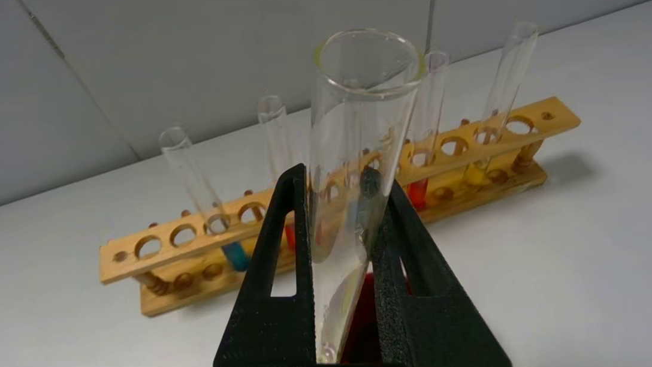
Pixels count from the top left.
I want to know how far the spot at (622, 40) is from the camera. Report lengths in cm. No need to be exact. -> Roughly 53 centimetres.
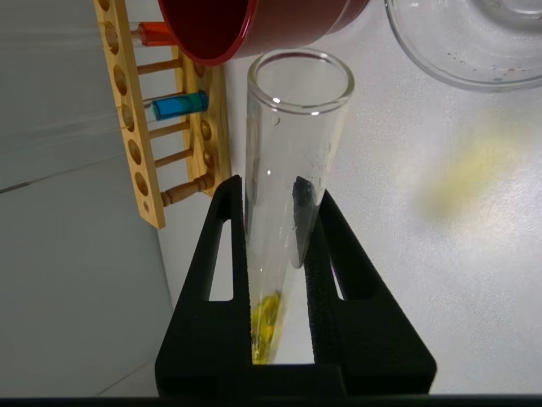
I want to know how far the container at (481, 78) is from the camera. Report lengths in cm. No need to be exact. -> Roughly 15 centimetres.
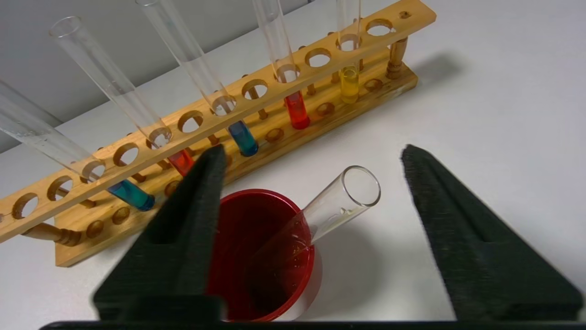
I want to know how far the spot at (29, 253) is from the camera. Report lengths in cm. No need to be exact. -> Roughly 32 centimetres.
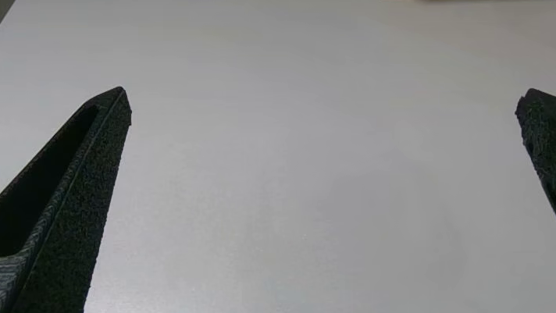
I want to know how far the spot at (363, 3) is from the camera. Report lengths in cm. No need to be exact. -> Roughly 49 centimetres.
